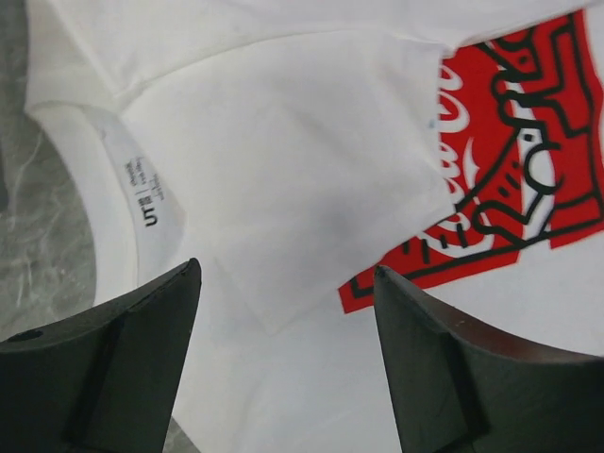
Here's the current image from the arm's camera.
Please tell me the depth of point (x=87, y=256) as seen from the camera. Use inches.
10.4 in

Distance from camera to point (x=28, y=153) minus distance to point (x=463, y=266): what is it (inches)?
-2.0 in

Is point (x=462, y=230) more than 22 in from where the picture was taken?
nope

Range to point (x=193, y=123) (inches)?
10.4 in

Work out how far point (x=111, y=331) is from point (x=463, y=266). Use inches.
11.2 in

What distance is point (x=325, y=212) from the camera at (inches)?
11.1 in

